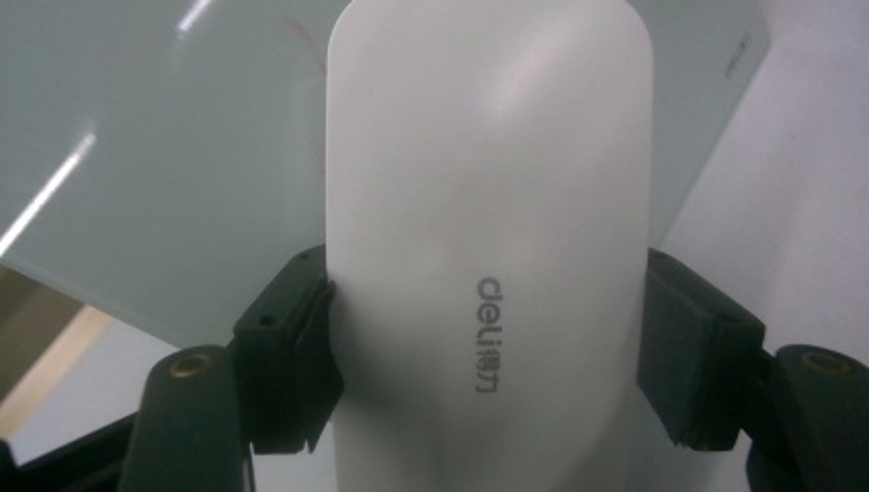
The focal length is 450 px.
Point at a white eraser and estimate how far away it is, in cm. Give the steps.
Position in the image: (488, 247)
Edge pixels: (326, 245), (646, 245)
Span in pixels = 646 - 326 = 320 px
Real span ~ 6.0 cm
Distance = focal length * real span / span in pixels = 450 * 6.0 / 320 = 8.4 cm
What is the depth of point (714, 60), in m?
0.173
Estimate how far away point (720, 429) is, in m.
0.071
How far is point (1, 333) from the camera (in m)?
1.090
